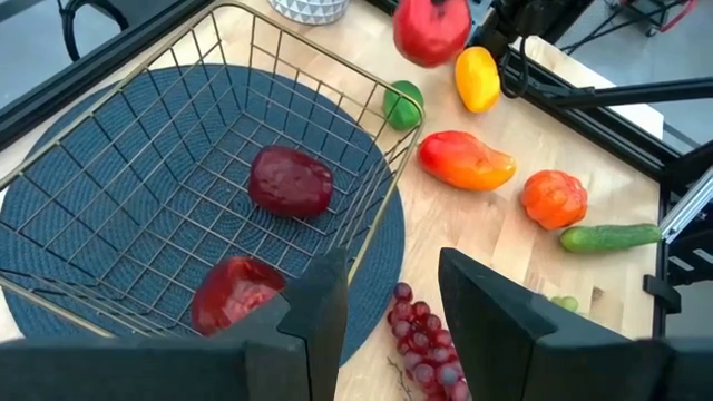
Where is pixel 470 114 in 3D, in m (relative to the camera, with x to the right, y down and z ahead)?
(0.164, -0.133, 0.533)

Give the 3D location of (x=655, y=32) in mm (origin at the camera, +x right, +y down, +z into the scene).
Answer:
(2144, -1238, 2585)

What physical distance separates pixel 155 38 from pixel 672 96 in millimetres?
672

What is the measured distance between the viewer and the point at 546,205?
1.447ft

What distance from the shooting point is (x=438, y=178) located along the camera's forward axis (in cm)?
45.3

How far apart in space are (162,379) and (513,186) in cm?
51.5

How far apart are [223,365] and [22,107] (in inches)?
17.85

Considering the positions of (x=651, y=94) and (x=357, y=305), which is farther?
(x=651, y=94)

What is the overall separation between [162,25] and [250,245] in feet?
0.975

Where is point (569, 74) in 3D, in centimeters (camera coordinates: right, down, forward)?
(37.4, -23.1, 63.6)

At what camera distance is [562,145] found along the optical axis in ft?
1.830

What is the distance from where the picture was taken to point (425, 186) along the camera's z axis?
45.5cm

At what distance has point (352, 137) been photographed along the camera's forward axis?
1.490ft

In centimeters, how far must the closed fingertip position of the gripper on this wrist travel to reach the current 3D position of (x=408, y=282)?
29.5

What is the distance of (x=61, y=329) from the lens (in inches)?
11.50

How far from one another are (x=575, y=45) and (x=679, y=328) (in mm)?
2272

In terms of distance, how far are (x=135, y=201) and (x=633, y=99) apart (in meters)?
0.645

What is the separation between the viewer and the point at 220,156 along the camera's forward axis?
395mm

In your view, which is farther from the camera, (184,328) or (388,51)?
(388,51)

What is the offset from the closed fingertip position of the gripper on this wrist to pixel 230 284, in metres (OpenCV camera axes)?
(-0.104, 0.040, 0.153)

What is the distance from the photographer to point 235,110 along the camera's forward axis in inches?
16.74

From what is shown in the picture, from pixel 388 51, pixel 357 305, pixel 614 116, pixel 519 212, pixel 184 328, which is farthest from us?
pixel 614 116

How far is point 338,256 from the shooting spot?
0.326ft

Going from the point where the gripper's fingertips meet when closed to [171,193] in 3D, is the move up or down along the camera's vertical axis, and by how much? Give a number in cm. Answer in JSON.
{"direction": "up", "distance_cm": 3.0}

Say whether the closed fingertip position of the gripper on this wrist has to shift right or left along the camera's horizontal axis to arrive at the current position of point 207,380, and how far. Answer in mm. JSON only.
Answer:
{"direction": "left", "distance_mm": 25}

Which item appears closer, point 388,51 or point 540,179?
point 540,179

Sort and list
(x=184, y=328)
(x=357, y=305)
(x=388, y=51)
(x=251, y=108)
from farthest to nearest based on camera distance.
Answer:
(x=388, y=51), (x=251, y=108), (x=357, y=305), (x=184, y=328)
